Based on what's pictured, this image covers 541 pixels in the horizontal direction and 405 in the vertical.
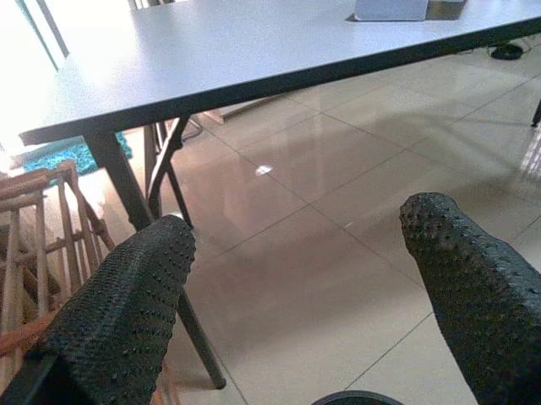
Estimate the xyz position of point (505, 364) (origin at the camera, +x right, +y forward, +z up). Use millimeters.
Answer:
(38, 58, -27)

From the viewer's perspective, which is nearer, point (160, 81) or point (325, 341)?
point (160, 81)

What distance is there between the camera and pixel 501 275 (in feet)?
0.204

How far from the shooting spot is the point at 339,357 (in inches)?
32.33

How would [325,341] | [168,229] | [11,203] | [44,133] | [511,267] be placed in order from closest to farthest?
[511,267], [168,229], [44,133], [11,203], [325,341]

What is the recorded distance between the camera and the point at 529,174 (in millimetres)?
1235

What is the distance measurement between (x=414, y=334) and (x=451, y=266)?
879mm

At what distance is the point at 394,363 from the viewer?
2.631ft

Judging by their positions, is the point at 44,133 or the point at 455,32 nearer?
the point at 44,133

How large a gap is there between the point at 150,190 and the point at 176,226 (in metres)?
0.525

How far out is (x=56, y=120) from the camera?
1.106ft

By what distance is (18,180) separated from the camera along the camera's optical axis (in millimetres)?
669

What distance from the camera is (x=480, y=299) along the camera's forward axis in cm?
6.5

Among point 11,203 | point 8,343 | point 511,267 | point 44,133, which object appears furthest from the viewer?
point 11,203

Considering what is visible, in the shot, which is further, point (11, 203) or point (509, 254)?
point (11, 203)

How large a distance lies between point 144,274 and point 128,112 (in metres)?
0.318

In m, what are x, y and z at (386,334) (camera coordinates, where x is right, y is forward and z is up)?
(0.269, 0.849, -0.320)

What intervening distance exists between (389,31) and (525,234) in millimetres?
911

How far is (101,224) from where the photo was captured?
0.757 metres

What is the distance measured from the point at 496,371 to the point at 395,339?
2.857 feet

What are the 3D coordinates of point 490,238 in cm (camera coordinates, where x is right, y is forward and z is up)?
(4.4, 7.2, -0.7)

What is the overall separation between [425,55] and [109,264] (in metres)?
0.446

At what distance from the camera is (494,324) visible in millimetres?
61
